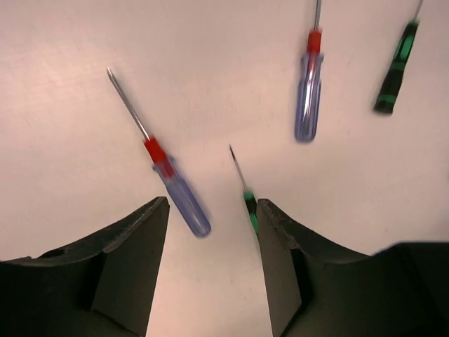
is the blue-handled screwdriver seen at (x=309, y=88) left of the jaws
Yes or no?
no
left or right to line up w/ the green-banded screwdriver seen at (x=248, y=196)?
right
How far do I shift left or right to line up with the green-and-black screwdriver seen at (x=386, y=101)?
17.2 centimetres right
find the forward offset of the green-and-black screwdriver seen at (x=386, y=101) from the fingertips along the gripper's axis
approximately 15.0 centimetres
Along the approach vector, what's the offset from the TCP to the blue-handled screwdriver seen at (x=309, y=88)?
approximately 14.0 centimetres
